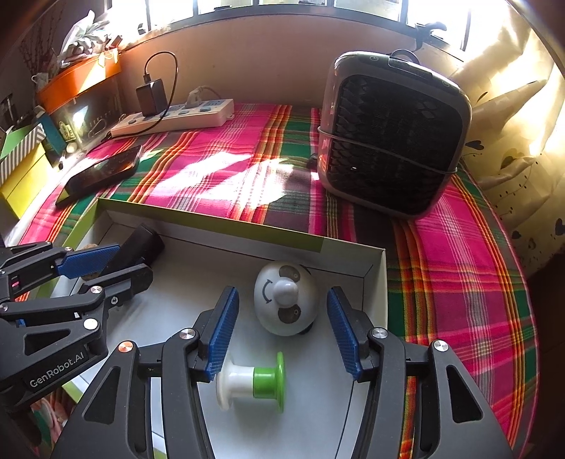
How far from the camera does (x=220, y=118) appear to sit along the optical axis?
0.928 ft

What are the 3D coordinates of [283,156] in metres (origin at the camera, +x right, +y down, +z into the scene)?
(0.002, -0.092, 0.236)

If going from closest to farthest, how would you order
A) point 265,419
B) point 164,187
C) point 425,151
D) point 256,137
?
point 265,419 < point 425,151 < point 164,187 < point 256,137

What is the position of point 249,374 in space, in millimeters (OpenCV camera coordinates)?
(-15, 64, 86)

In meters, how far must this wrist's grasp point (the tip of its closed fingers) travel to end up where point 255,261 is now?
0.032

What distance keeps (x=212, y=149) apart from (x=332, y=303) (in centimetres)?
22.6

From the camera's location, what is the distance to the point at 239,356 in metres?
0.110

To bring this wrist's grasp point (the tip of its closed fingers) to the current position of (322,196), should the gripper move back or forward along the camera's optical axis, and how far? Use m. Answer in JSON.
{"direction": "forward", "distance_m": 0.064}

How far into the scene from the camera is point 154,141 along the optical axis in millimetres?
278

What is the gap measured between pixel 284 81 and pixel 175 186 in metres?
0.306

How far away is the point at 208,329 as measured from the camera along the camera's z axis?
79 millimetres

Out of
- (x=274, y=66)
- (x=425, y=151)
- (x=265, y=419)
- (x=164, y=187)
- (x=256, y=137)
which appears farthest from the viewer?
(x=274, y=66)

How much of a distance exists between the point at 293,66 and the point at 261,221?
339 mm

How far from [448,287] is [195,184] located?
25.2 cm

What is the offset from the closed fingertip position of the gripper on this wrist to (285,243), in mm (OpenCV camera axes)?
(2, -32, 0)

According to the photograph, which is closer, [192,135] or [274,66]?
[192,135]

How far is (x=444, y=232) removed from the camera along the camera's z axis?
0.173 metres

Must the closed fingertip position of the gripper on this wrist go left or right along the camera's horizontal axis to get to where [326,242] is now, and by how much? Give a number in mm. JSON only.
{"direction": "right", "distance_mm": 24}

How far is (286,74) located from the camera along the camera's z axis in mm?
329

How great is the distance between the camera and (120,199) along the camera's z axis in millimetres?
193

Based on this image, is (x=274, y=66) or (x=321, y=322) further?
(x=274, y=66)

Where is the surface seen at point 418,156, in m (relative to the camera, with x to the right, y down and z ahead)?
(0.097, -0.057, 0.124)

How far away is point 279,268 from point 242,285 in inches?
1.26

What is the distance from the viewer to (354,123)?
0.428 feet

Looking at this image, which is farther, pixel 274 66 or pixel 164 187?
pixel 274 66

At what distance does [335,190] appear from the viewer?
0.177m

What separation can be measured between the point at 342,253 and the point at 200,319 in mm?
85
